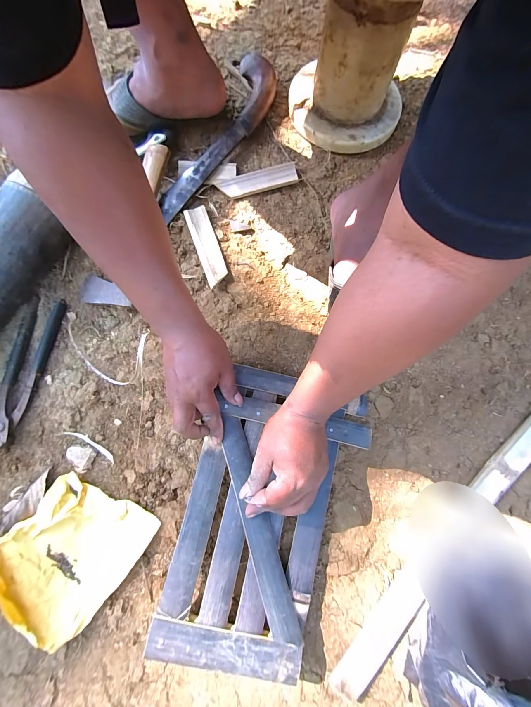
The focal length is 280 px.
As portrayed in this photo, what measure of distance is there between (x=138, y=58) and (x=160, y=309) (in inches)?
15.85

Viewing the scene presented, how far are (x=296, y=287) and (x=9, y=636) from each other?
597 mm

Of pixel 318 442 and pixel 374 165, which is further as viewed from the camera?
pixel 374 165

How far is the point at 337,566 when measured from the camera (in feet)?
1.192

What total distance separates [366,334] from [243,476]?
244mm

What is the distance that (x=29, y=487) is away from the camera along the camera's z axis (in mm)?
373

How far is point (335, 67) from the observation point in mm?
408

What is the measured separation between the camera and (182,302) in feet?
1.030

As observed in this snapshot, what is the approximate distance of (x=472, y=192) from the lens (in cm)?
13.4

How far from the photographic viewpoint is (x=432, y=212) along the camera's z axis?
0.153 m

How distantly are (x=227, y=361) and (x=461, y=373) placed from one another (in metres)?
0.365

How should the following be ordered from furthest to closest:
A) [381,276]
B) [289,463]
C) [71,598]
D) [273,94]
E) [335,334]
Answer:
[273,94]
[71,598]
[289,463]
[335,334]
[381,276]

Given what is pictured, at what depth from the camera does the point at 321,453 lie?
321 millimetres

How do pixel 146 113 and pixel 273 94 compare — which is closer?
pixel 146 113

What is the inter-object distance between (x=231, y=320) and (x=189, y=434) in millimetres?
184

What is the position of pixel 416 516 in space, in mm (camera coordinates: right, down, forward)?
(208, 225, 381)

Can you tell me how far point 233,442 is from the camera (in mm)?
363

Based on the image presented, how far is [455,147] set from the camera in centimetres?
13.4

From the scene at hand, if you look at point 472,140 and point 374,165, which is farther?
point 374,165

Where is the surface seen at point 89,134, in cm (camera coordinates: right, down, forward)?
(-14.2, -17.7, 22.3)

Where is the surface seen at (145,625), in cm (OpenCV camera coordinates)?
(-15.1, 34.1, 34.6)

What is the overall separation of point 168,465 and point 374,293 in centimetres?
34.3

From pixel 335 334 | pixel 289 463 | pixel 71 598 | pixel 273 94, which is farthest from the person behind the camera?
pixel 273 94
